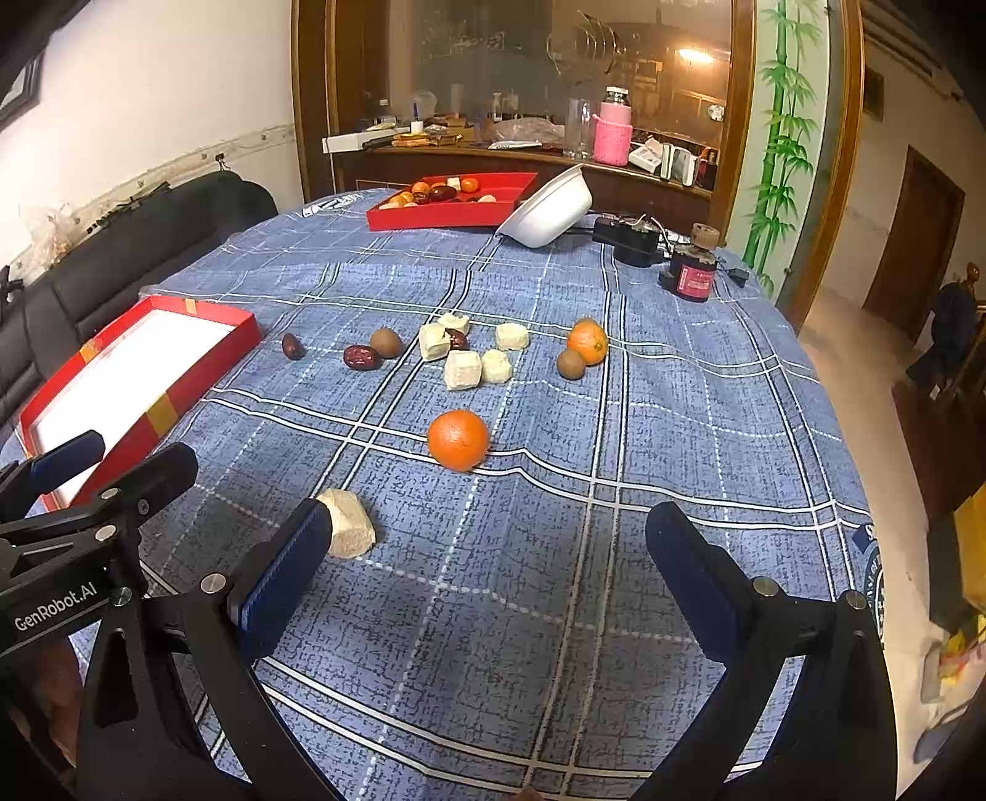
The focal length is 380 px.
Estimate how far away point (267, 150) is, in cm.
116.6
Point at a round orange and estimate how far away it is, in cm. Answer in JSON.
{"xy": [586, 337], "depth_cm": 27.1}
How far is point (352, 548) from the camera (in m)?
0.166
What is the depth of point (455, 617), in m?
0.149
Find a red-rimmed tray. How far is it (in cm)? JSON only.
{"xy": [505, 187], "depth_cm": 63.1}
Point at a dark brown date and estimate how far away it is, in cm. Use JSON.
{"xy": [357, 357], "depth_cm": 27.0}
